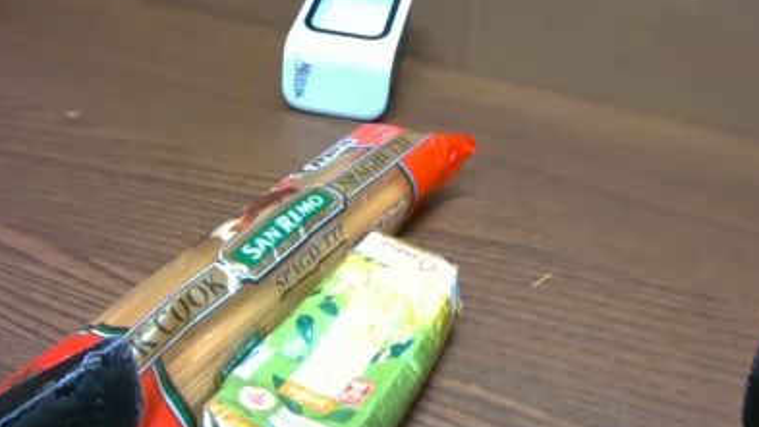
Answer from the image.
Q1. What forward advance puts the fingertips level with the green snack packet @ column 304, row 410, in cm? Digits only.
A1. 10.6

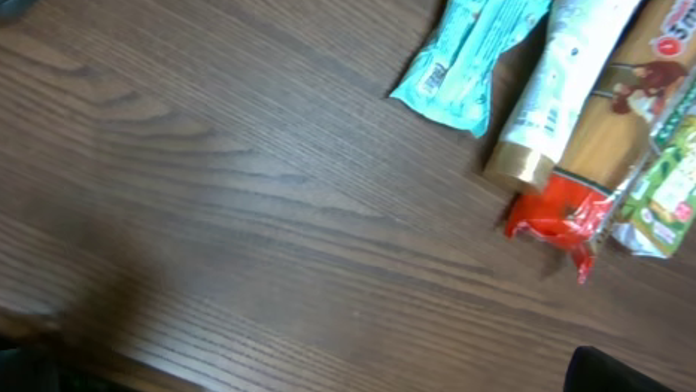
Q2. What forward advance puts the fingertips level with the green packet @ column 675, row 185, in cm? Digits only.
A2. 30.2

